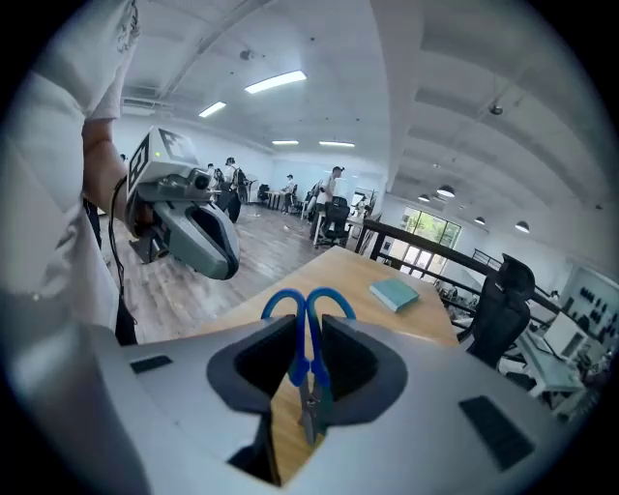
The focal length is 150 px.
Query: How far does the camera sit from pixel (436, 299)?
A: 0.66m B: 3.01m C: 1.82m D: 1.10m
Result: A
Query: Pixel (336, 295) and pixel (311, 254): which one is nearer to the camera?
A: pixel (336, 295) B: pixel (311, 254)
Result: A
Query: Distance, pixel (336, 295) to pixel (311, 254)?
A: 10.08m B: 5.26m C: 2.75m
Result: C
